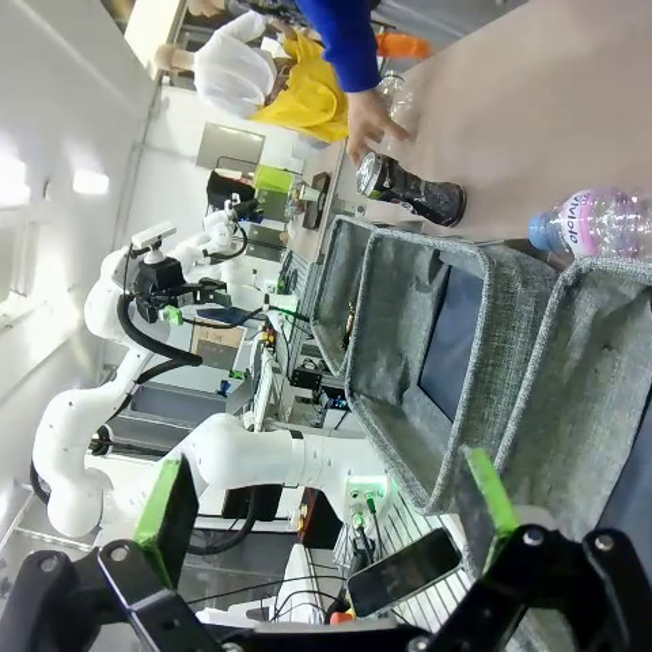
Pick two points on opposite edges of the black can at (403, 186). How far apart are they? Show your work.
Actual size ≈ 14.1 cm
Endpoints: (359, 169), (464, 211)
Apparent size = √((464 - 359)² + (211 - 169)²) = 113 px
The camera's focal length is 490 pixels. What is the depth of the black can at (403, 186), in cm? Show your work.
Depth = focal length · actual size / apparent size = 490 · 14.1 / 113 = 61.1 cm
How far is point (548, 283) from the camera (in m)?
0.329
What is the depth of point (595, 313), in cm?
26.8
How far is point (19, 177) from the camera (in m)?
2.810
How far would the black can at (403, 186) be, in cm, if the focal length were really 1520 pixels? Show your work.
Depth = focal length · actual size / apparent size = 1520 · 14.1 / 113 = 189.7 cm
